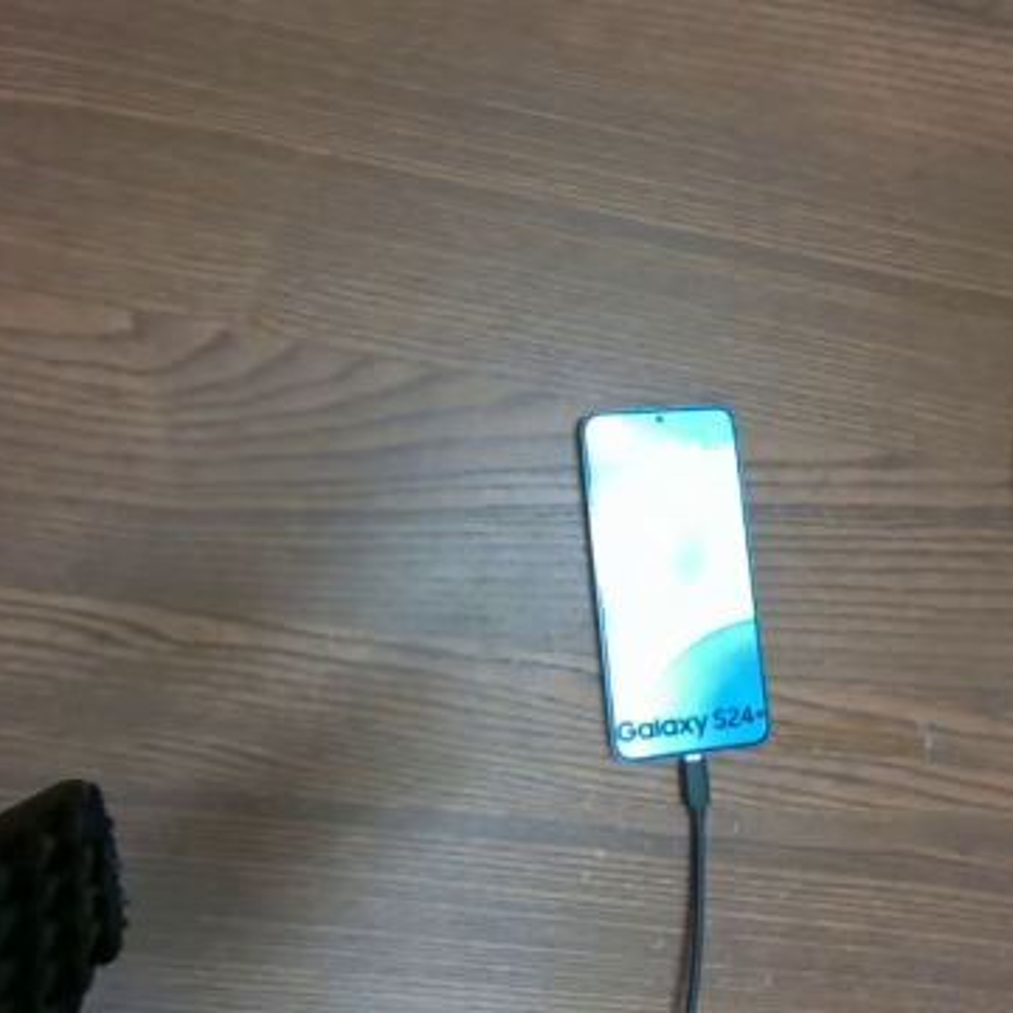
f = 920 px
The phone @ (657, 451) length in meters? Answer in a sentence.
The actual length of the phone @ (657, 451) is close to 0.157 meters.

Does the phone @ (657, 451) have a width larger than 0.1 meters?
no

Guess how far the phone @ (657, 451) is from the lens. (Unit: meters) Answer in a sentence.
From the lens, the phone @ (657, 451) is about 0.421 meters away.

